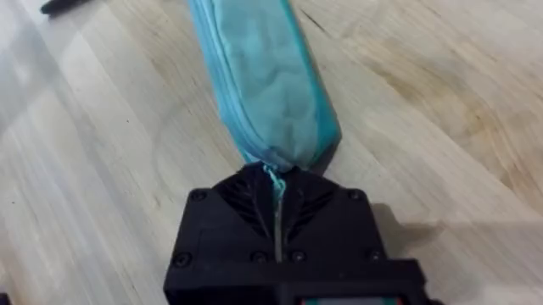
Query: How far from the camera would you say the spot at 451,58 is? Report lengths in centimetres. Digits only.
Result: 22.4
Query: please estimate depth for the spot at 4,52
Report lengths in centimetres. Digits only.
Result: 39.9
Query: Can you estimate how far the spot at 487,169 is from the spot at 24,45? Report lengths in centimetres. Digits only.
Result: 51.2
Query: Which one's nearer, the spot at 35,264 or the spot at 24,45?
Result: spot at 35,264
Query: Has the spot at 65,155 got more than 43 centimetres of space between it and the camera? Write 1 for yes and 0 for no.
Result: 0
